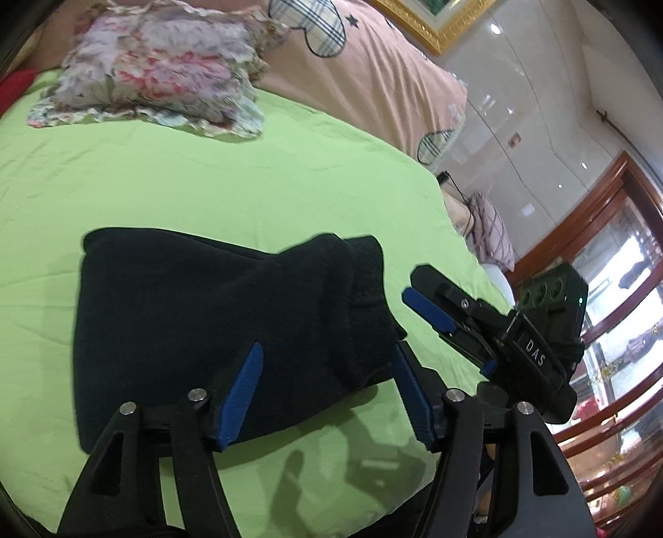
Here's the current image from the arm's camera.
Need to know the nearer one: the pink cover @ (373, 70) or the spot at pixel (371, 423).
the spot at pixel (371, 423)
Need to know the nearer one: the spot at pixel (356, 170) or the spot at pixel (218, 310).
the spot at pixel (218, 310)
Need to know the nearer one: the spot at pixel (456, 305) or the spot at pixel (390, 487).
the spot at pixel (456, 305)
Need to know the nearer one: the spot at pixel (391, 388) or the spot at pixel (453, 371).
the spot at pixel (391, 388)
